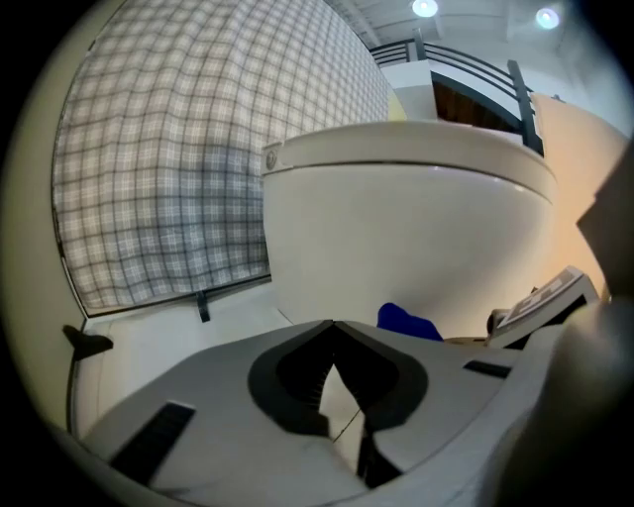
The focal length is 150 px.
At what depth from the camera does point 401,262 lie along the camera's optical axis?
0.625 feet

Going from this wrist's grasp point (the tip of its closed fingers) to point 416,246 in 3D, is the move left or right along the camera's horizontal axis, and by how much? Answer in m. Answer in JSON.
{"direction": "right", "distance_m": 0.114}

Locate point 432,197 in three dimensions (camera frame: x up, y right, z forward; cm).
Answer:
(6.5, 13.2, 14.8)

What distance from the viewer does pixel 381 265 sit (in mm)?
210

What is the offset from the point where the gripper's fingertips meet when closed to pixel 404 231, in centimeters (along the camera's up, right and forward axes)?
(8.1, 10.0, 6.9)

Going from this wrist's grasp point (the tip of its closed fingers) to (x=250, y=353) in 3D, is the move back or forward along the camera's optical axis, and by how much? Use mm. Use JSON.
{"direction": "back", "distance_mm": 46}

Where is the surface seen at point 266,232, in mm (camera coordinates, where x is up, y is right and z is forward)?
(56, -154, 400)

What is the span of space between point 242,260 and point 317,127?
2.235ft

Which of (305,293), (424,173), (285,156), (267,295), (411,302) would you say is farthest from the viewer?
(267,295)

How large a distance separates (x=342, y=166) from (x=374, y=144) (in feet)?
0.193

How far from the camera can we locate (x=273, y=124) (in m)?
0.439

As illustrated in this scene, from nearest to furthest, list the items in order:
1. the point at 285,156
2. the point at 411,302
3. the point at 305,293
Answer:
the point at 411,302 → the point at 285,156 → the point at 305,293

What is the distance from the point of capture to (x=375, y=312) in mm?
233

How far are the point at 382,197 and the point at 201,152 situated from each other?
0.511 metres

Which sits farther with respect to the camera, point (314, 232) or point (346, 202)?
point (314, 232)

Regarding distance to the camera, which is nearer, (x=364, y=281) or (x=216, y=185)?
(x=364, y=281)

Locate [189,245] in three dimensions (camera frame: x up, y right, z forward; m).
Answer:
(0.021, -0.397, 0.361)

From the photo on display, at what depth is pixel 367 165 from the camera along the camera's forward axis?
0.611 ft

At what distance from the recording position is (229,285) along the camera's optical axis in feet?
1.612

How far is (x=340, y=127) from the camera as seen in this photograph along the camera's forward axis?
188mm

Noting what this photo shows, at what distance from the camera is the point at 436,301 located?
16.8cm

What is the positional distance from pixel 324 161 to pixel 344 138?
5.0cm

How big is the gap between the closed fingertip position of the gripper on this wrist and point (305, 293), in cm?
24.6

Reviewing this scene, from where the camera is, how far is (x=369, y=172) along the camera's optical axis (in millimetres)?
187

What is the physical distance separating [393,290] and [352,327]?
0.456 feet

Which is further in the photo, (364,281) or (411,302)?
(364,281)

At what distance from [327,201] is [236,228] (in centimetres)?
37.8
